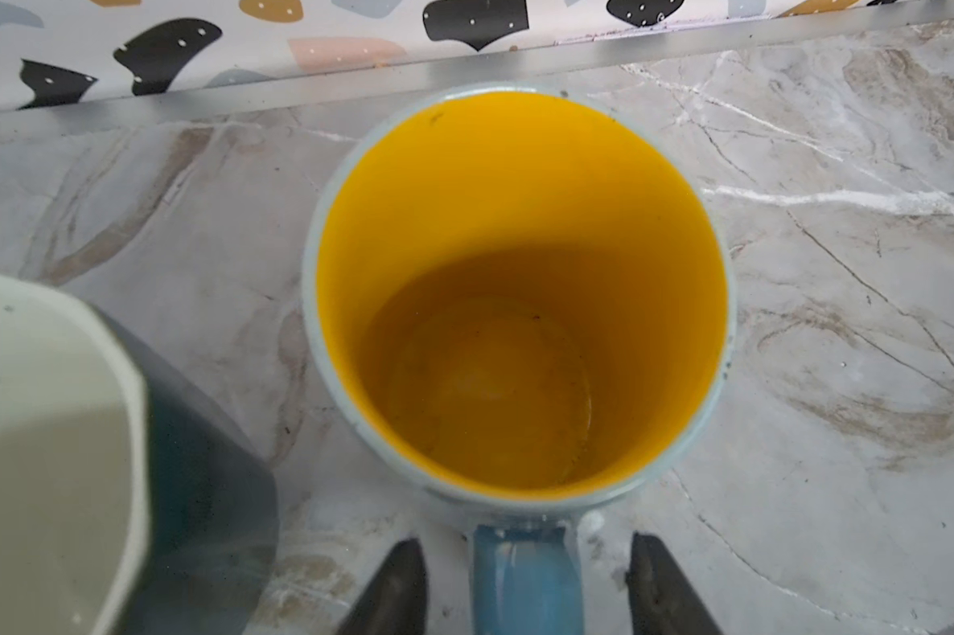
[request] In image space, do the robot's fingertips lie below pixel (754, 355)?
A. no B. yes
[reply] B.
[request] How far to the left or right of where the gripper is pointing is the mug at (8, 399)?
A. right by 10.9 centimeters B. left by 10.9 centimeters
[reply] B.
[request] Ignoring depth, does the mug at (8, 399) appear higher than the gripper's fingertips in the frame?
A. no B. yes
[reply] B.
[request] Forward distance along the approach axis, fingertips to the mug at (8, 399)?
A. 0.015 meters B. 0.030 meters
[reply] B.
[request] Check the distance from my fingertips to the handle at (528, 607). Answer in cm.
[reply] 0.4 centimeters
